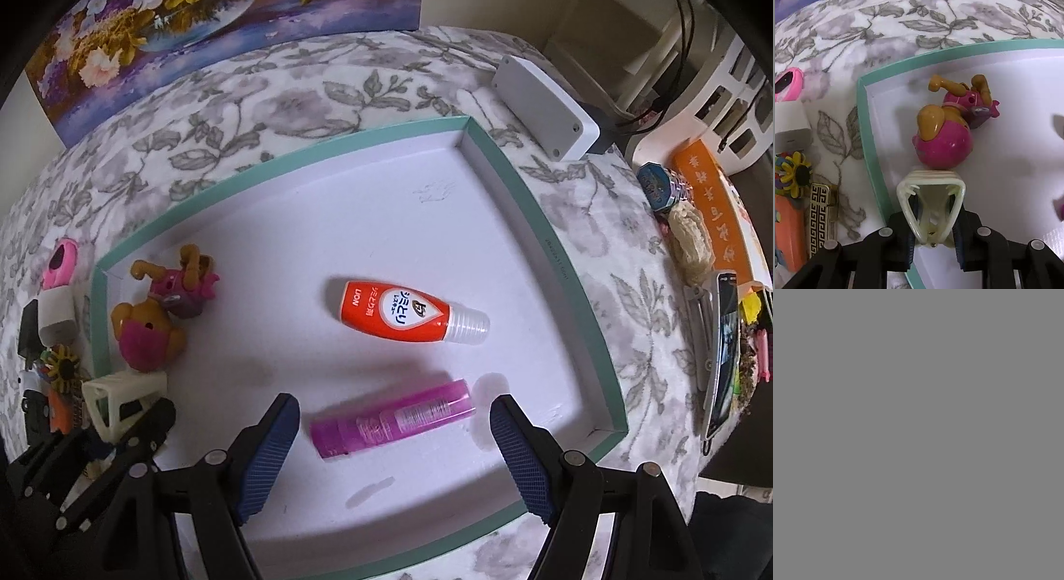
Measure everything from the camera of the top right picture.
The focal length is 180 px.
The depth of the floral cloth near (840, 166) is 14.0 centimetres.
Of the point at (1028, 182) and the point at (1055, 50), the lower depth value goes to the point at (1028, 182).
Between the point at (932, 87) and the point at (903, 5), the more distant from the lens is the point at (903, 5).
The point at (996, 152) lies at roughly 13.2 centimetres from the camera.
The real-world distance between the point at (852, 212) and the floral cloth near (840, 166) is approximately 4.0 centimetres.
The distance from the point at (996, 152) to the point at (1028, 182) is 3.7 centimetres.
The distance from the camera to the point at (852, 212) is 12.9 centimetres.
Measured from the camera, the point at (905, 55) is 16.7 centimetres away.
